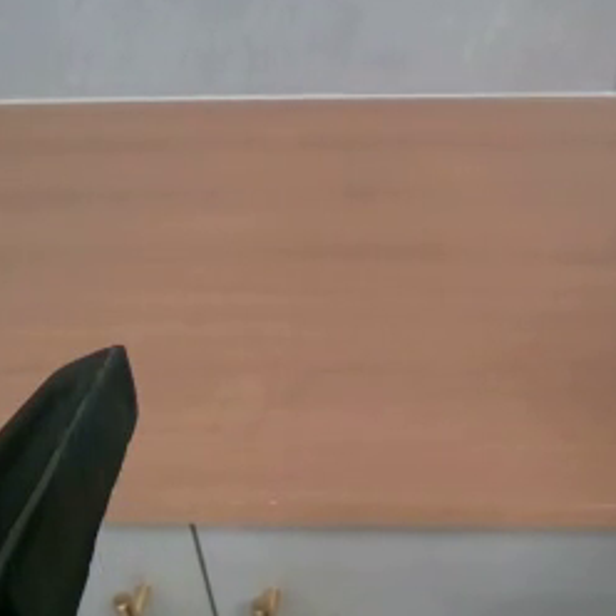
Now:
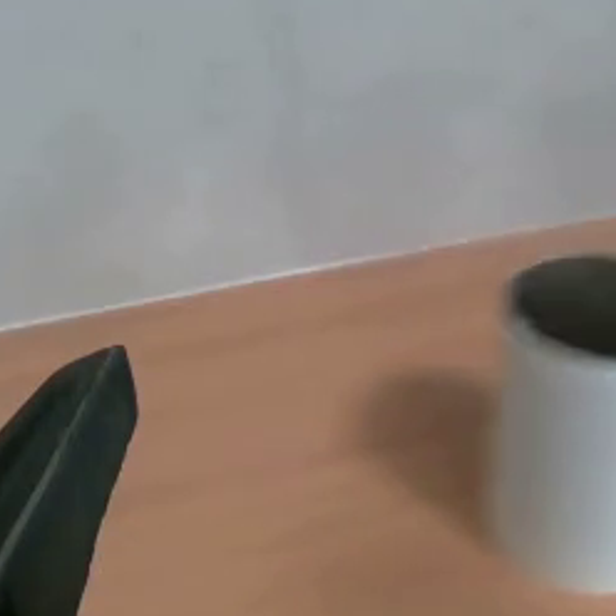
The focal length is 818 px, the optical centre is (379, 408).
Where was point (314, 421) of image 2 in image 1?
[602, 225]
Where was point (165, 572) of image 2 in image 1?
[404, 320]
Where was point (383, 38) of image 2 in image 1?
out of view
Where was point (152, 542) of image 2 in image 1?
[397, 293]
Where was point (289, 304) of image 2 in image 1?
[594, 125]
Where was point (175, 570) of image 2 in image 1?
[415, 320]
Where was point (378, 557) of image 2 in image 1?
out of view
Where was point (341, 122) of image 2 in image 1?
out of view
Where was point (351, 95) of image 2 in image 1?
out of view
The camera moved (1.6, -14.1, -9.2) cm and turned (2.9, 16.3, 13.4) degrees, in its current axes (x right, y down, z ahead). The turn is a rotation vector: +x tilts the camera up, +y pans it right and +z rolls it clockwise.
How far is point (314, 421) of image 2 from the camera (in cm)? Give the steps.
Same point in image 1: (602, 225)
Lens distortion: small
With the camera's turn undone = (602, 225) rotated by (-2.9, -16.3, -13.4) degrees = (324, 254)
Disparity in y = 254 - 421 = -167 px
Pixels from centre = 254 - 408 = -154 px
Depth = (focal length · move down - pixels from centre · move ahead) / disparity = (818 · (-14.1) - (-154) · (-9.2)) / (-167) = (-11533.8 - 1416.8) / (-167) = -12950.6 / (-167) = 77.5 cm
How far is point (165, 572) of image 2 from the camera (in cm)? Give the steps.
Same point in image 1: (404, 320)
Lens distortion: small
With the camera's turn undone = (404, 320) rotated by (-2.9, -16.3, -13.4) degrees = (152, 384)
Disparity in y = 384 - 572 = -188 px
Pixels from centre = 384 - 408 = -24 px
Depth = (focal length · move down - pixels from centre · move ahead) / disparity = (818 · (-14.1) - (-24) · (-9.2)) / (-188) = (-11533.8 - 220.8) / (-188) = -11754.6 / (-188) = 62.5 cm
